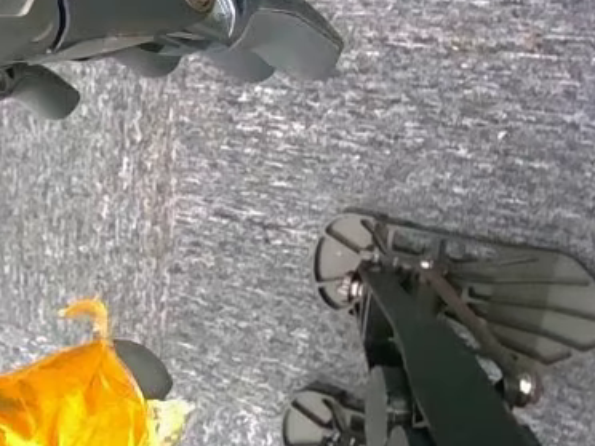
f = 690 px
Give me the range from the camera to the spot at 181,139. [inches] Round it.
29
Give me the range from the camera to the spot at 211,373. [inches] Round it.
31
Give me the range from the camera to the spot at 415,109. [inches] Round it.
26
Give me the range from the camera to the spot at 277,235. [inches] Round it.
29
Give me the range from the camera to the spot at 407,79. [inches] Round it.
26
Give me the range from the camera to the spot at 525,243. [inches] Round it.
25
